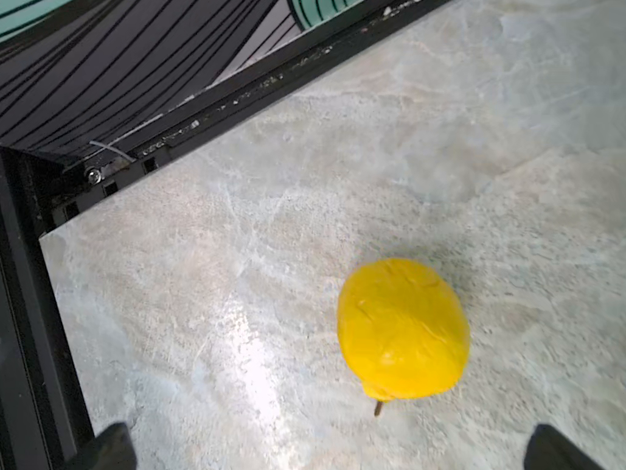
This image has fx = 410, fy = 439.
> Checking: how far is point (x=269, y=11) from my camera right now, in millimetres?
243 millimetres
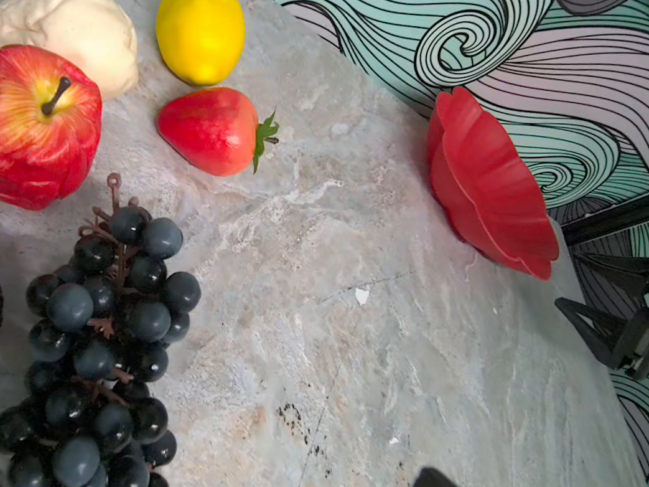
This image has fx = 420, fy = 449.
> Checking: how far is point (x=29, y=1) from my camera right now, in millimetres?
194 millimetres
